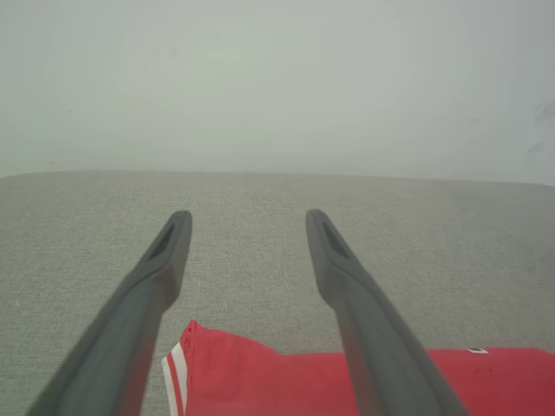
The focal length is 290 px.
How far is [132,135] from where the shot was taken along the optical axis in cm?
57.9

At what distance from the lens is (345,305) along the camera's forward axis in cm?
7.5

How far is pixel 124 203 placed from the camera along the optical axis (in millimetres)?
360

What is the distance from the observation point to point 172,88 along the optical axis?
21.33 inches

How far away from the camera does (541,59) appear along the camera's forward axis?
0.620 meters

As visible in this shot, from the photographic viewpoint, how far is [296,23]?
1.685ft

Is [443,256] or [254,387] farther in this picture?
[443,256]

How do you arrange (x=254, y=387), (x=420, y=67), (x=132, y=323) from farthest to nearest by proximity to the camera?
(x=420, y=67) > (x=254, y=387) > (x=132, y=323)

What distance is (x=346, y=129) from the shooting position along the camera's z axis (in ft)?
2.099

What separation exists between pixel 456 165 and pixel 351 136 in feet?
0.964

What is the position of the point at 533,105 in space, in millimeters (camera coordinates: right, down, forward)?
(591, -237, 675)

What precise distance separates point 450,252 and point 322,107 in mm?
386

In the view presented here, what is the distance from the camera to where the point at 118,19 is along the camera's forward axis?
46.7cm

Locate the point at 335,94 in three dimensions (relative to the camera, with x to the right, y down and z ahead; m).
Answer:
(0.118, -0.233, 0.595)

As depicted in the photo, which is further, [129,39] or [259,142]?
[259,142]

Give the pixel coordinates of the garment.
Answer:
(266,379)

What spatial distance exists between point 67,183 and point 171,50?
29.6 centimetres

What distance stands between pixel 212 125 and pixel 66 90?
28.3cm
